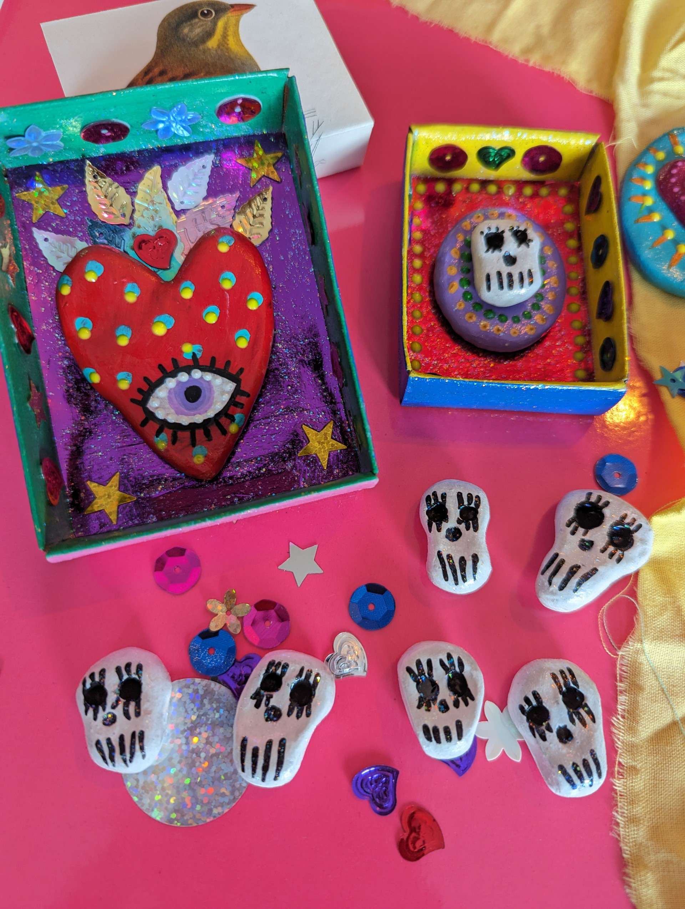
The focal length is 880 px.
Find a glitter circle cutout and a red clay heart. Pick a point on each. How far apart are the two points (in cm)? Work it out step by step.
Glitter circle cutout: pixel (191, 759), depth ~ 16.3 cm
Red clay heart: pixel (174, 344), depth ~ 16.7 cm
Difference in the image plane ~ 7.8 cm
Depth difference = 16.7 - 16.3 = 0.4 cm
Straight-line distance = sqrt(difference in the image plane**2 + depth difference**2) = sqrt(7.8**2 + 0.4**2) = 7.8 cm
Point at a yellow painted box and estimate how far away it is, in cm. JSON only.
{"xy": [581, 247], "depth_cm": 18.9}
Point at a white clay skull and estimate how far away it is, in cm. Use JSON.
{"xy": [280, 715], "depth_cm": 15.8}
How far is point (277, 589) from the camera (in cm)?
17.4
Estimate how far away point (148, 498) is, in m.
0.165
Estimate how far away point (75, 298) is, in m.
0.166
